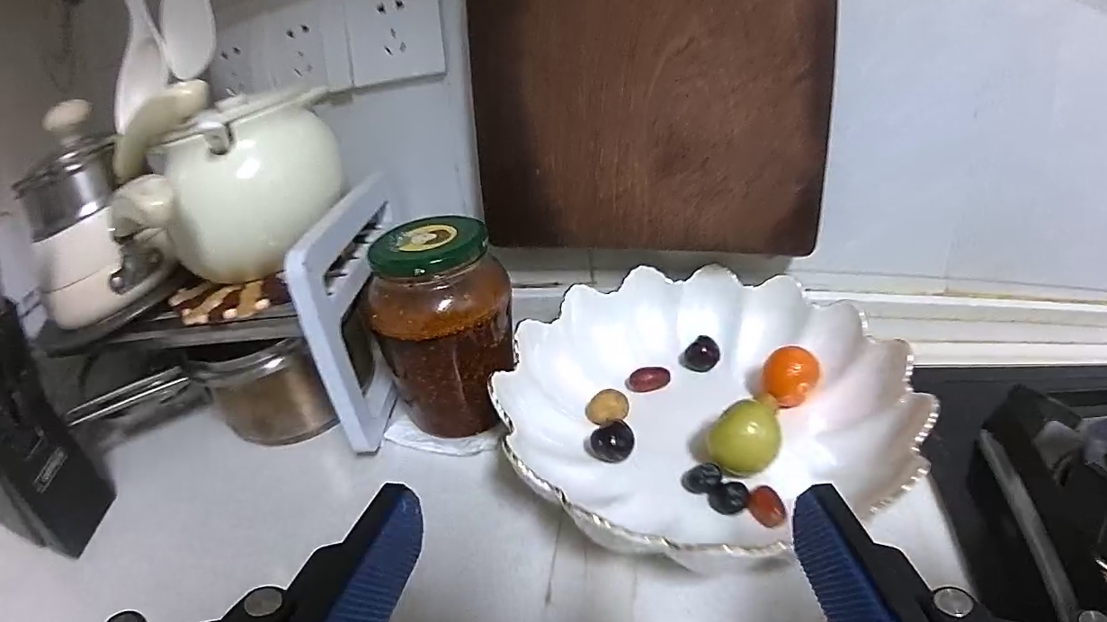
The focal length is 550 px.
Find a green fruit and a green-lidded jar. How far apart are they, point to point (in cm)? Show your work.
Green fruit: pixel (745, 438), depth: about 32.5 cm
Green-lidded jar: pixel (441, 330), depth: about 33.9 cm
Difference across the image: about 20.0 cm
Depth difference = 33.9 - 32.5 = 1.4 cm
Distance = sqrt(difference across the image^2 + depth difference^2) = sqrt(20.0^2 + 1.4^2) = 20.0 cm
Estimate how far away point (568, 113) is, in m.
0.384
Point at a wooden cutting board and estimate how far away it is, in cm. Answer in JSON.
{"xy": [650, 20], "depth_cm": 34.0}
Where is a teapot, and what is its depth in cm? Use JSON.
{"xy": [245, 191], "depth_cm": 30.7}
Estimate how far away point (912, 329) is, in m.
0.474
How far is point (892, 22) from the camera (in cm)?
33.9
